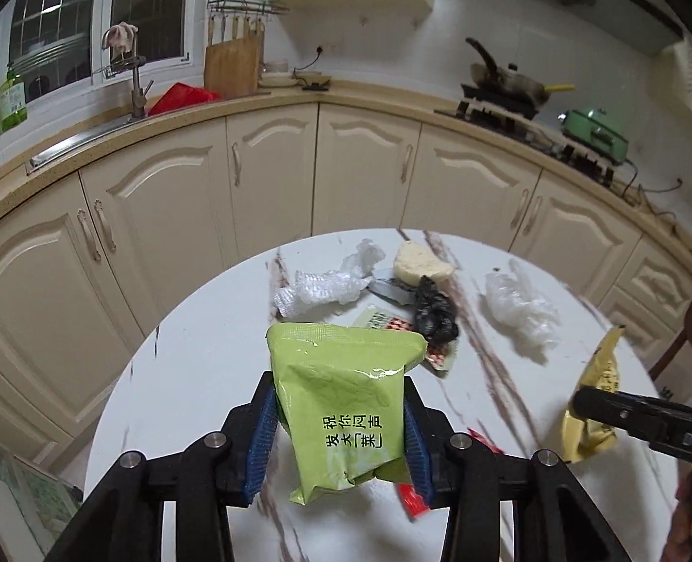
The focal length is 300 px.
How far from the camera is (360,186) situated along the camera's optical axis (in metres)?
1.112

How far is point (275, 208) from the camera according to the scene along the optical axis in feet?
3.500

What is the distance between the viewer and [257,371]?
0.208 m

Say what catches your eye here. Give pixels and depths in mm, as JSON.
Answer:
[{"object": "knotted black plastic bag", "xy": [434, 309], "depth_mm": 235}, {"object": "round white marble table", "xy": [188, 355], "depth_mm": 210}, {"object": "crinkled lime-green foil packet", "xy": [342, 394], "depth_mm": 109}, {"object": "pale bun", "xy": [422, 266], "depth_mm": 266}]

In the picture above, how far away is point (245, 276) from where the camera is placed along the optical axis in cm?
28.5

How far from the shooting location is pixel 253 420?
0.086m

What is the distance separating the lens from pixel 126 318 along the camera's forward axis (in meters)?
0.676

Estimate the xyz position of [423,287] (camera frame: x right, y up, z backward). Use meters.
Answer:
(0.063, -0.005, -0.246)

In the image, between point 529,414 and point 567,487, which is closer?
point 567,487

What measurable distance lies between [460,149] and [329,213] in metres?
0.594

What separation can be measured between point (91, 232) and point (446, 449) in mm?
763

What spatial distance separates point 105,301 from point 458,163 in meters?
1.081

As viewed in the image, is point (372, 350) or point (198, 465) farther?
point (372, 350)

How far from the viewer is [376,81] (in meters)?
1.338

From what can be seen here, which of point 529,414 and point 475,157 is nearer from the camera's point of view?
point 529,414

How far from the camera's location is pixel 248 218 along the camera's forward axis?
38.26 inches

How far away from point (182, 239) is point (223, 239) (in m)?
0.157

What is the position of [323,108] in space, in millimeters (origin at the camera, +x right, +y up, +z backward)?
(-79, 643, -1011)
